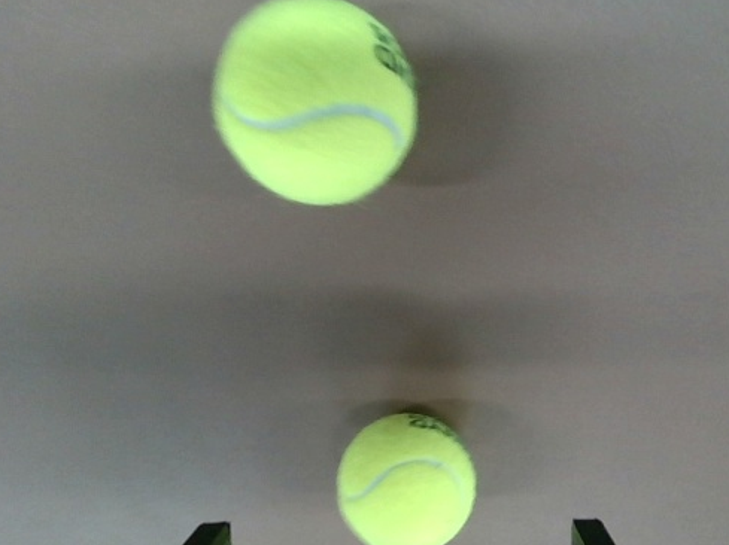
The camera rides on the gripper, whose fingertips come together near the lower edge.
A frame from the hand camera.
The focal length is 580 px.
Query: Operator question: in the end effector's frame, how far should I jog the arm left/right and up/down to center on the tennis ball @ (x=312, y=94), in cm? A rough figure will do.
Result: Shift 3 cm left and 13 cm up.
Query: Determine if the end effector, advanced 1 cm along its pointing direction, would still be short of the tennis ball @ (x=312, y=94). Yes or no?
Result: Yes.
